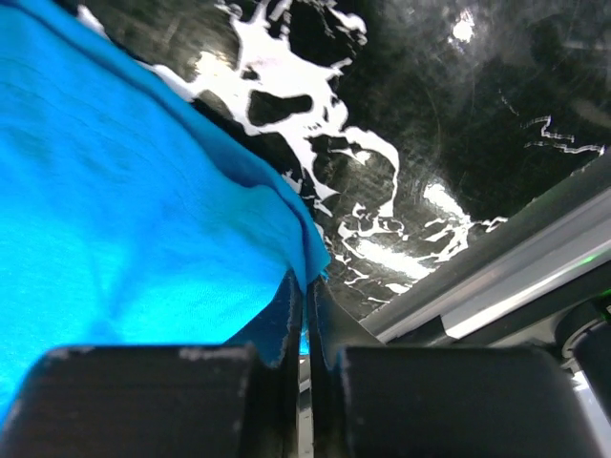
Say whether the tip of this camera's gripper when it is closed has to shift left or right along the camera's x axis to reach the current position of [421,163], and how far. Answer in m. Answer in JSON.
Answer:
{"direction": "right", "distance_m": 0.035}

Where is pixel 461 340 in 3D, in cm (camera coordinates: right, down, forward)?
(7.8, 5.5, 19.2)

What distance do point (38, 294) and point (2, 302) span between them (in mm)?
20

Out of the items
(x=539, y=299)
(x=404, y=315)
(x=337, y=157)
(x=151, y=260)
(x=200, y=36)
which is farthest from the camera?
(x=404, y=315)

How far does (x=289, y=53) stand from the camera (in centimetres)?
8.8

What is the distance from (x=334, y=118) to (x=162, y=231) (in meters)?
0.070

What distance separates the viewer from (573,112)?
10.0 centimetres

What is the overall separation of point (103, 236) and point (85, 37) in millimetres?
68

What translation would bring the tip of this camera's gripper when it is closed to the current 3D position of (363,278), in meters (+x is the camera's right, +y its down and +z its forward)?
(0.024, -0.001, 0.005)

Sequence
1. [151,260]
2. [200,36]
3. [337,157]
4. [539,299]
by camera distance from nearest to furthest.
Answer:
[200,36]
[337,157]
[151,260]
[539,299]

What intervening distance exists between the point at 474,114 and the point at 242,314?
0.116 metres

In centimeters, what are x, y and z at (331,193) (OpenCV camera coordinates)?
(0.7, -1.3, 12.0)

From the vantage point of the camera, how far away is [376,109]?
0.099m

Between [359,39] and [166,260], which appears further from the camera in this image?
[166,260]

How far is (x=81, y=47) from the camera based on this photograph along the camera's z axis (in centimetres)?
8.7

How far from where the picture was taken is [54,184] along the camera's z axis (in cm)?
11.4

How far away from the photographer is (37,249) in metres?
0.135

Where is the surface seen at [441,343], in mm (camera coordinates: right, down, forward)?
(68, 57, 192)

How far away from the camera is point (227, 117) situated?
0.329ft

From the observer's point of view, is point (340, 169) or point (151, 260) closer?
point (340, 169)

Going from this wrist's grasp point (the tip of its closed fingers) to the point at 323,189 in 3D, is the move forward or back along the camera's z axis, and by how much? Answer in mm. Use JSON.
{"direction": "back", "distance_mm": 30}

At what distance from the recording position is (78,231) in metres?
0.128

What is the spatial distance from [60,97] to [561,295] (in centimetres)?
19.4

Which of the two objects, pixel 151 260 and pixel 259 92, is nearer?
pixel 259 92

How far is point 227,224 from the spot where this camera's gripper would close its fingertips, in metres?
0.042

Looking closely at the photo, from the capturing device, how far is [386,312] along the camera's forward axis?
7.61 inches

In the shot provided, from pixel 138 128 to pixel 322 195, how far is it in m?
0.057
